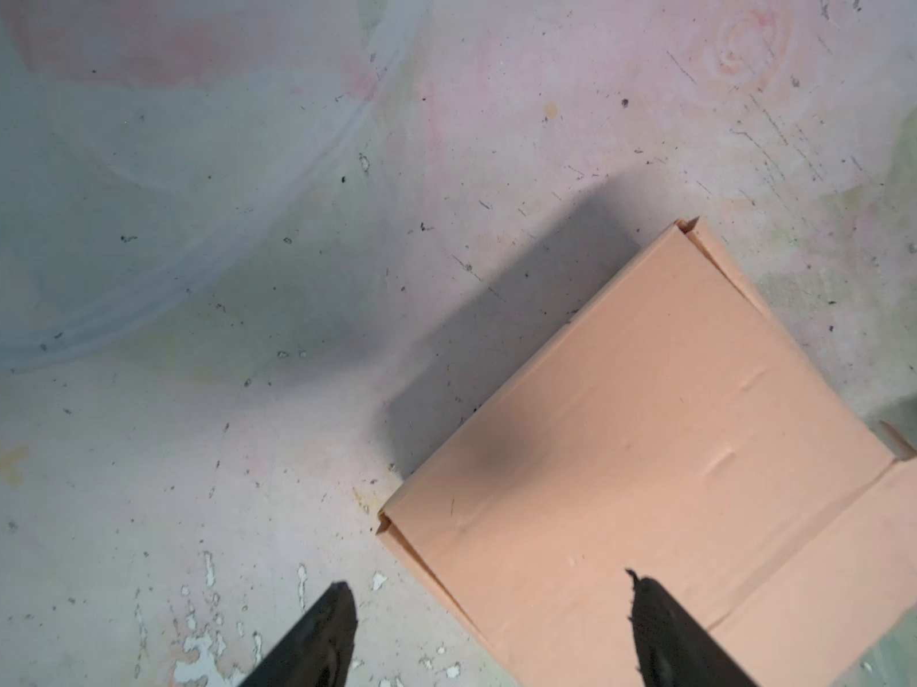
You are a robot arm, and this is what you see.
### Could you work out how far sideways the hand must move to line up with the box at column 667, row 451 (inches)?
2.3 inches right

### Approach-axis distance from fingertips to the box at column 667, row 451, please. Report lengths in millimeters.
41 millimeters

